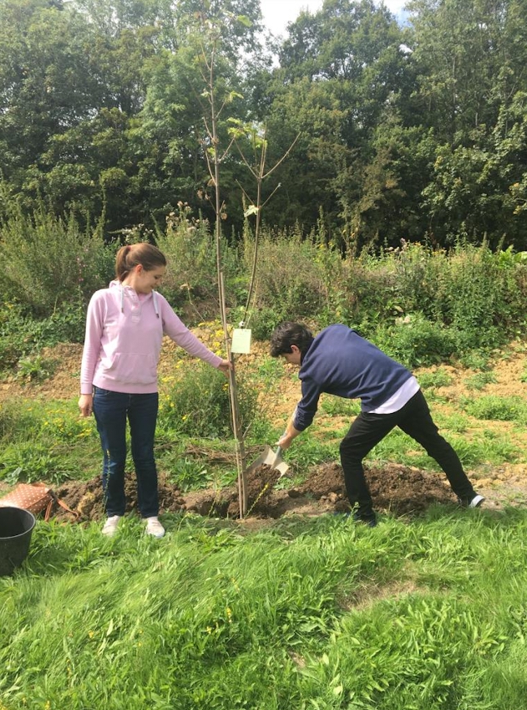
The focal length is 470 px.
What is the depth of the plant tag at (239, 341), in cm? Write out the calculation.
Edges: (241, 328), (241, 354)
Actual size: about 16.1 cm
Size in the image = 354 - 328 = 26 px
Depth = focal length * actual size / size in the image = 470 * 16.1 / 26 = 291.0 cm
